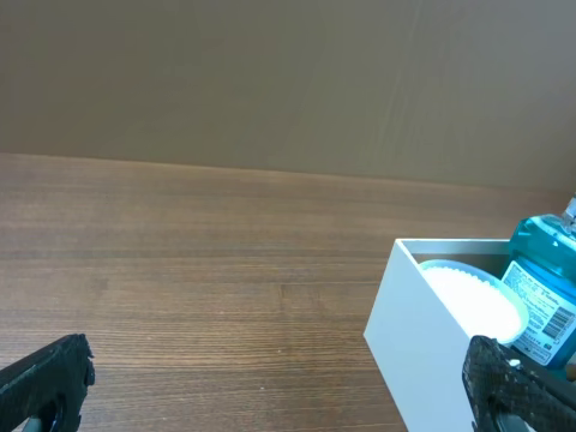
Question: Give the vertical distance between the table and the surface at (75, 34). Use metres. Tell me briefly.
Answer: It's 0.171 m up.

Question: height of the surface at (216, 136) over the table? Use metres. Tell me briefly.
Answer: It's 0.050 m up.

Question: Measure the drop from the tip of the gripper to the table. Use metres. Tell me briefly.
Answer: The tips are 0.173 m up.

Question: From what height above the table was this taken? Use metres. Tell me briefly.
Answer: It's 0.249 m up.

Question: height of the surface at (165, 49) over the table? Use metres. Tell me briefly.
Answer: Its height is 0.165 m.

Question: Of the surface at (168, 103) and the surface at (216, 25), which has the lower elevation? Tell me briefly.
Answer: The surface at (168, 103) is lower.

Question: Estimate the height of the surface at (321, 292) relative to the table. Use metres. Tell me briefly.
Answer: It's 0.000 m up.

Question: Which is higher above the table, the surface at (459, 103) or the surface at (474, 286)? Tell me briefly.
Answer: It's the surface at (459, 103).

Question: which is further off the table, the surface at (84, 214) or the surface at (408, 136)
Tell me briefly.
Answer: It's the surface at (408, 136).

